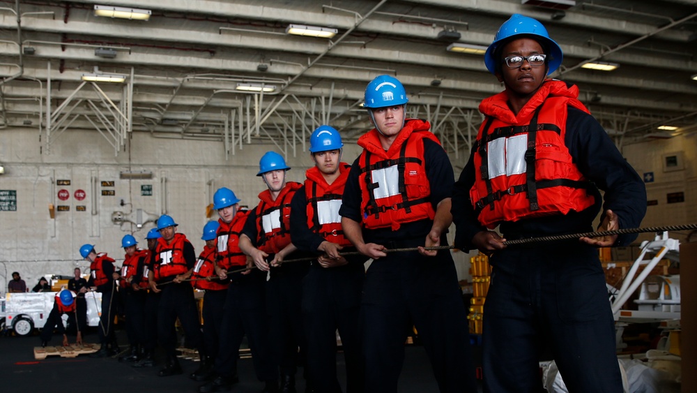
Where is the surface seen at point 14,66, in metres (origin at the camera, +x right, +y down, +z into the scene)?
(-8.54, -3.31, 16.91)

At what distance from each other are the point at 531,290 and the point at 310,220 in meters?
2.76

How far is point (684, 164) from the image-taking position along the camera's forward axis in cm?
2425

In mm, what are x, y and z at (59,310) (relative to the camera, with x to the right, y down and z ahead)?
(-6747, 2653, 15453)

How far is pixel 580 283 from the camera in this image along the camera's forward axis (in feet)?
8.43

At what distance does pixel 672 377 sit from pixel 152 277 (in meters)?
7.54

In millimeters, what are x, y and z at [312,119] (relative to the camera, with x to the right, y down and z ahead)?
(-1138, -2452, 20969)

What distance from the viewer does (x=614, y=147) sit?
8.48ft

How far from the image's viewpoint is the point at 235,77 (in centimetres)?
1864

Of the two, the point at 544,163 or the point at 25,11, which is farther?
the point at 25,11

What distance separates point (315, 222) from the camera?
203 inches

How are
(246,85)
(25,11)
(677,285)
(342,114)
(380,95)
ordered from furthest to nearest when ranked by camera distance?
(342,114), (246,85), (25,11), (677,285), (380,95)

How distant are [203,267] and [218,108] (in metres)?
13.6

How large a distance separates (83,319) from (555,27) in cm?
1320

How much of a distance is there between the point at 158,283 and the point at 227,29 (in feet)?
23.0

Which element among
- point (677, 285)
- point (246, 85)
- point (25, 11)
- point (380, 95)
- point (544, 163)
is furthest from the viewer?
point (246, 85)

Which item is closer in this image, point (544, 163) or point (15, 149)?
point (544, 163)

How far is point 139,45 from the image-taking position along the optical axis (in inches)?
625

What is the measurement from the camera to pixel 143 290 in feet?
38.8

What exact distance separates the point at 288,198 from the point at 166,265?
405 cm

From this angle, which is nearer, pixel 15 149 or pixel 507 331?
pixel 507 331

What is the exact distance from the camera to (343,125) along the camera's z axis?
81.3 ft

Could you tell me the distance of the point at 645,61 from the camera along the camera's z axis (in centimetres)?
1758
